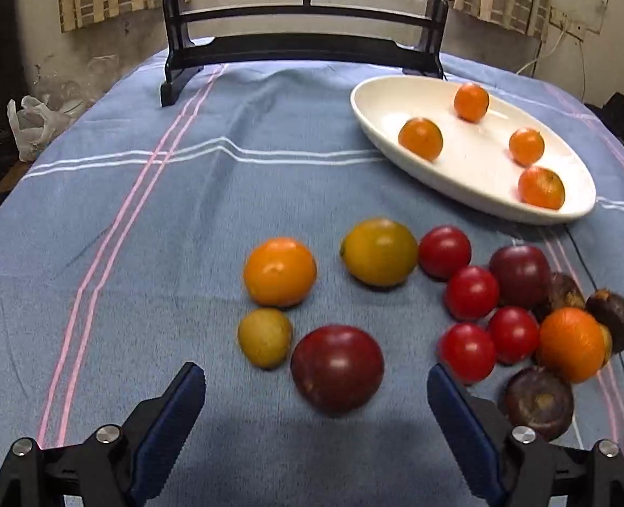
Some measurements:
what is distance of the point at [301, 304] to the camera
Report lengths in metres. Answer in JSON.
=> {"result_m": 0.174}
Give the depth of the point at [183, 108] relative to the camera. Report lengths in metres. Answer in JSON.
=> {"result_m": 0.329}
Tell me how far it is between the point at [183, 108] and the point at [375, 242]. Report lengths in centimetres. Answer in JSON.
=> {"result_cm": 28.9}
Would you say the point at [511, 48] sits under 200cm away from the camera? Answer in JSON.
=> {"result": true}
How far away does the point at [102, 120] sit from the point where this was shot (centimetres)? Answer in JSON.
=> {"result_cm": 31.5}
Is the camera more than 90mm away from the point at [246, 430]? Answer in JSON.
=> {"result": true}
